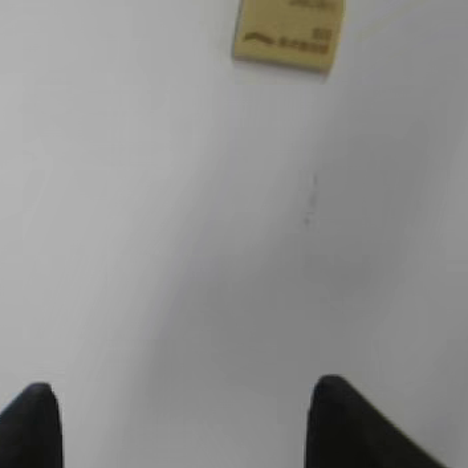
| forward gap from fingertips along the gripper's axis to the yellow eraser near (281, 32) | 125 mm |
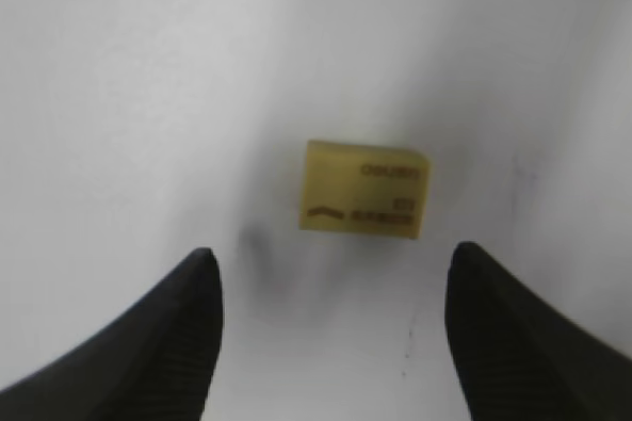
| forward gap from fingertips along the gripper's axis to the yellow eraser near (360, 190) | 16 mm |
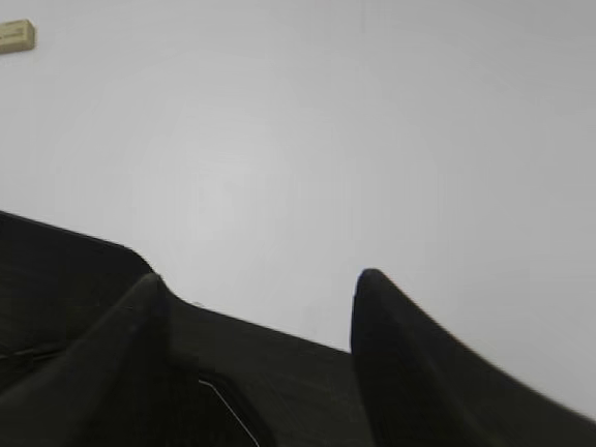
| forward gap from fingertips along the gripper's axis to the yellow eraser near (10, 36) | 314 mm |
